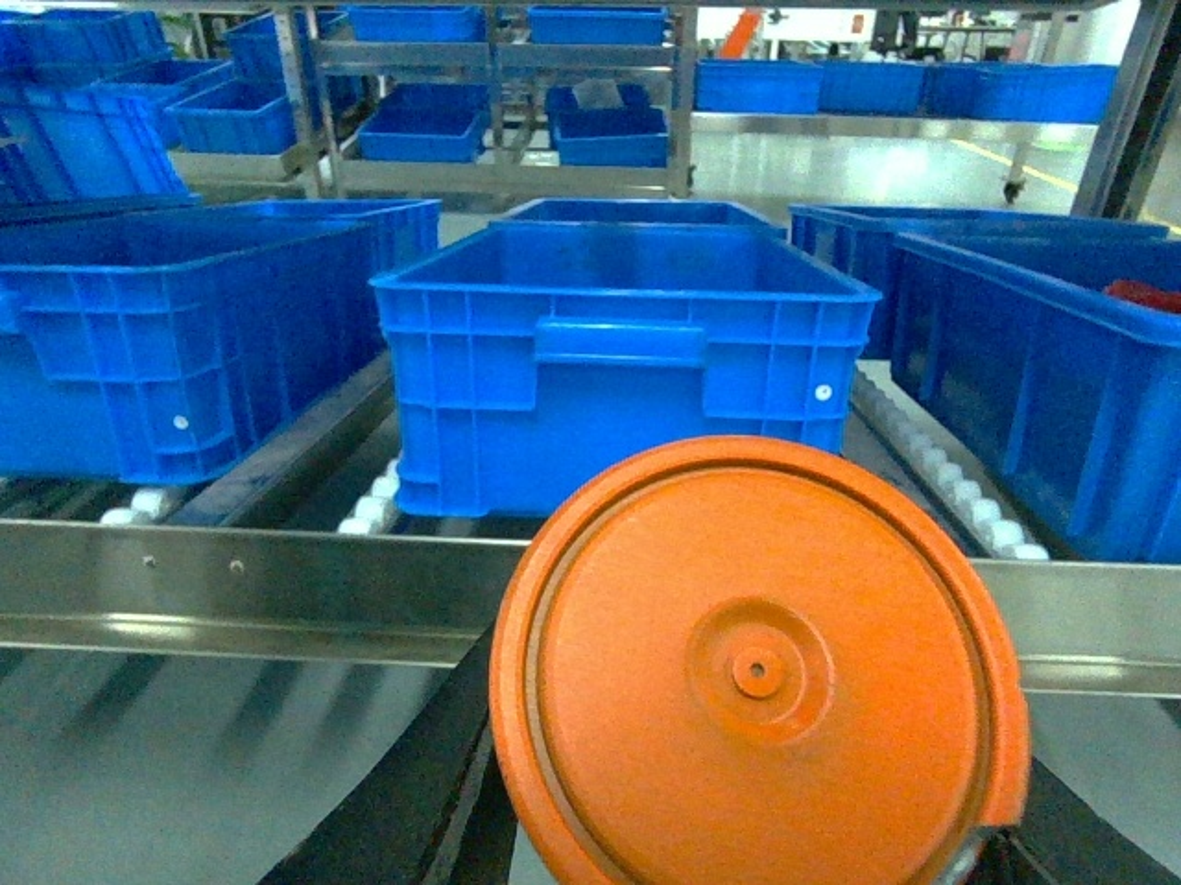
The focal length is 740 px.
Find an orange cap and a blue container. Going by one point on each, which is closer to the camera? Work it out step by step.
Orange cap: at (757, 686), depth ≈ 6.5 cm
Blue container: at (613, 345), depth ≈ 44.0 cm
Compare the depths: 6.5 < 44.0
Closer to the camera: orange cap
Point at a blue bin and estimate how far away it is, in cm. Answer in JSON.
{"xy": [1047, 373], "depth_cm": 53.0}
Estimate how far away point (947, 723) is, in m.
0.065
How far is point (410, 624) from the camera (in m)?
0.477
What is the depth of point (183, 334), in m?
0.515
